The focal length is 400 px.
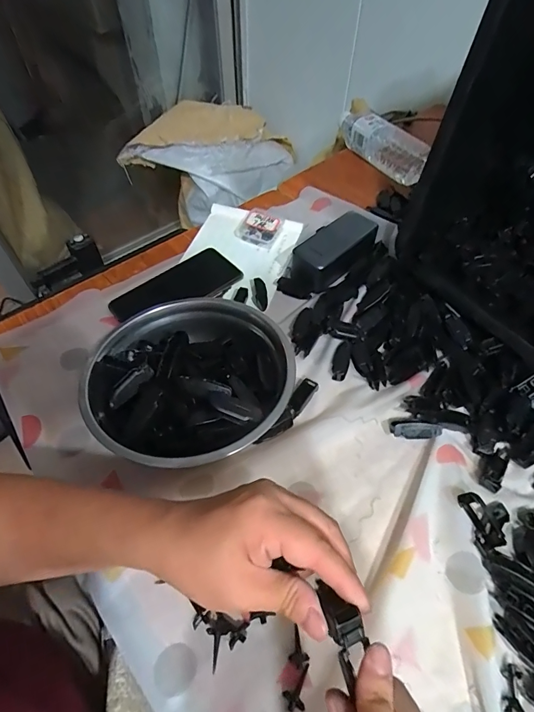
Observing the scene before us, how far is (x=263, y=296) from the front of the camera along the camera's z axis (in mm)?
516

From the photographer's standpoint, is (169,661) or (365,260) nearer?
(169,661)

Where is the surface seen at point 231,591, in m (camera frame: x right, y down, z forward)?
(-0.019, 0.126, 0.211)

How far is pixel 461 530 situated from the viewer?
1.140 feet

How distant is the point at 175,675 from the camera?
0.301 m

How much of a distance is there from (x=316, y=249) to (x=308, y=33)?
1.041 meters

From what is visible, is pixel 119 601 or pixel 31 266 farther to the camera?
pixel 31 266

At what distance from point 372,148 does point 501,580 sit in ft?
2.171

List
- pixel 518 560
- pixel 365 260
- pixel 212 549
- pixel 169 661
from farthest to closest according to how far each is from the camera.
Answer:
pixel 365 260
pixel 518 560
pixel 169 661
pixel 212 549

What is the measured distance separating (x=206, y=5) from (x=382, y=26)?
439 mm

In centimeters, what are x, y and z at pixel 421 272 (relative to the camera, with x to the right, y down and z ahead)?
(19.3, -10.4, 49.3)

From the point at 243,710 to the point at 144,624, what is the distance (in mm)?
98

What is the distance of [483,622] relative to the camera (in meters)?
0.313

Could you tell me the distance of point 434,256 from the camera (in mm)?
488

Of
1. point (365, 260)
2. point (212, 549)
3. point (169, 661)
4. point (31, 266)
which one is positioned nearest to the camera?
point (212, 549)

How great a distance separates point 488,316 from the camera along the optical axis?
1.468 ft

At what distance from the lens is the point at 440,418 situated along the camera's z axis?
41.1cm

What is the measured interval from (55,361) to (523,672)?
52.5 cm

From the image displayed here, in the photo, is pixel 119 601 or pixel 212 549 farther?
pixel 119 601

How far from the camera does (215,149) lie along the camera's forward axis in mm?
1091

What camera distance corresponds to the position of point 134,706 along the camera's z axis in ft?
1.056

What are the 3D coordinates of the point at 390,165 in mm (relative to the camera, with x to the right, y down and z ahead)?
(215, -332, 689)

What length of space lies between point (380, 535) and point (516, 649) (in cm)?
12.5
